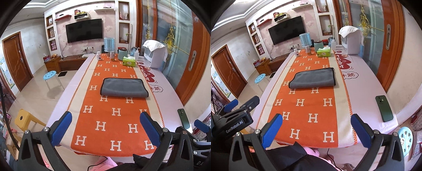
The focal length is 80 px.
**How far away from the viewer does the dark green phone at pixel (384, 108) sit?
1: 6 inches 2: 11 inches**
2

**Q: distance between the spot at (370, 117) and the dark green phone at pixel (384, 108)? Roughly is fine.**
4 inches

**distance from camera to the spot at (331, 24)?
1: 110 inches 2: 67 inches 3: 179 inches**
2

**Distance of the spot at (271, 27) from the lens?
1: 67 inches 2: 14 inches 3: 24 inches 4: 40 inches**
1

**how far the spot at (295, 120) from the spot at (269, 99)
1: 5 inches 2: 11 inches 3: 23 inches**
2

